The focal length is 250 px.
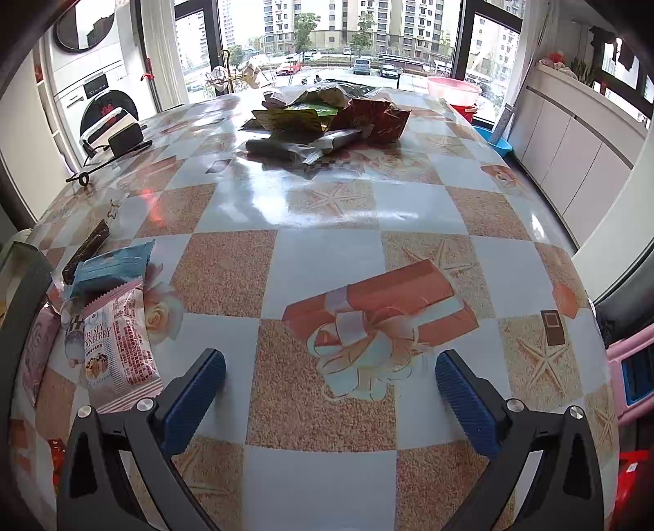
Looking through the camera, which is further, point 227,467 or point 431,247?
point 431,247

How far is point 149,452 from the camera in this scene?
0.137ft

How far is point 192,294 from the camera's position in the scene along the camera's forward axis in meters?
0.13

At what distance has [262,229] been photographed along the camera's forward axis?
15.9cm

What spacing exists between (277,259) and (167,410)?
3.98 inches

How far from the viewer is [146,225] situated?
6.58 inches

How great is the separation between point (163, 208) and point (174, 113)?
1.285 ft

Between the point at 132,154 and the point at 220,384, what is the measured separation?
1.313 ft

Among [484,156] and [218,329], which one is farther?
[484,156]

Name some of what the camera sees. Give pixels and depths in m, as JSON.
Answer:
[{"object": "table", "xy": [327, 204], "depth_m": 0.172}]

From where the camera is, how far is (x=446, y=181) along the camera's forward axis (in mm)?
195

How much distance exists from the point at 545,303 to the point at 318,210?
17.2cm

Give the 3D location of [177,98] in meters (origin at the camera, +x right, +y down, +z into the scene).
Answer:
(-1.069, -1.270, 1.179)

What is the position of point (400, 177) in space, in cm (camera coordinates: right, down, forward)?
(6.0, -8.6, 19.5)

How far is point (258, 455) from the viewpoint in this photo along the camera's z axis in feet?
0.28

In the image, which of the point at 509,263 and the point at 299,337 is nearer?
the point at 299,337

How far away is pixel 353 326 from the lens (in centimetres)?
12.1

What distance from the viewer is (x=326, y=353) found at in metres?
0.11
